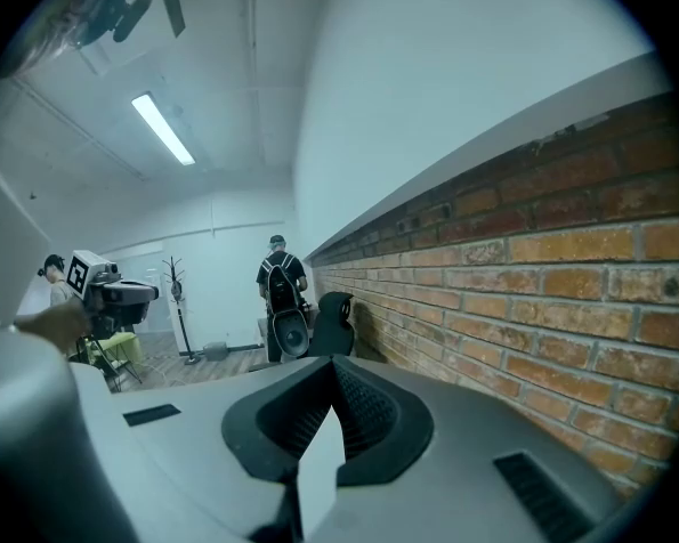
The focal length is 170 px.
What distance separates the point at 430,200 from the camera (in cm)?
44.2

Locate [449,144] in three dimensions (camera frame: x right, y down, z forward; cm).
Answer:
(18.0, -20.6, 21.9)

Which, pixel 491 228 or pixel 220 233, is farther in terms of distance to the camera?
pixel 220 233

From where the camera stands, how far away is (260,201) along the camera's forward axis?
2.632 meters

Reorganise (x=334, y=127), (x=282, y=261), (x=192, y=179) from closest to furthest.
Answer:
(x=334, y=127) < (x=282, y=261) < (x=192, y=179)

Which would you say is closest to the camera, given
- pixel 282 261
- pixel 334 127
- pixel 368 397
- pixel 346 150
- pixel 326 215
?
pixel 368 397

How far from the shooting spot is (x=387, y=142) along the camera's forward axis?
36.1 centimetres

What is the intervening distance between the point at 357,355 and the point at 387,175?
111.9cm

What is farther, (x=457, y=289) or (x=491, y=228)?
(x=457, y=289)

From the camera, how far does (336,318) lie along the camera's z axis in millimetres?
909

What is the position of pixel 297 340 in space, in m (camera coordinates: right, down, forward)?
(-0.420, 0.695, 1.633)

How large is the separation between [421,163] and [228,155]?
10.122 ft

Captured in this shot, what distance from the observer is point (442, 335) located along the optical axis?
0.454m

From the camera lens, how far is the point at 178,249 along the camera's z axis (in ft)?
7.369

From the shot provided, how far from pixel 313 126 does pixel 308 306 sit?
1.762 m

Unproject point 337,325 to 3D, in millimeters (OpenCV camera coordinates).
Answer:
(-11, 295, 915)

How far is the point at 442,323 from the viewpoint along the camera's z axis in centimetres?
45.3

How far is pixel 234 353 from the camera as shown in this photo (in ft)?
8.029

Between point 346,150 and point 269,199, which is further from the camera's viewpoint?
point 269,199

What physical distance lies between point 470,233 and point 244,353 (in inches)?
123.75

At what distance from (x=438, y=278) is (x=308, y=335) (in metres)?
1.468

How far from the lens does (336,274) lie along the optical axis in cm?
146.8

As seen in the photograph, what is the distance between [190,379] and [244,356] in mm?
888
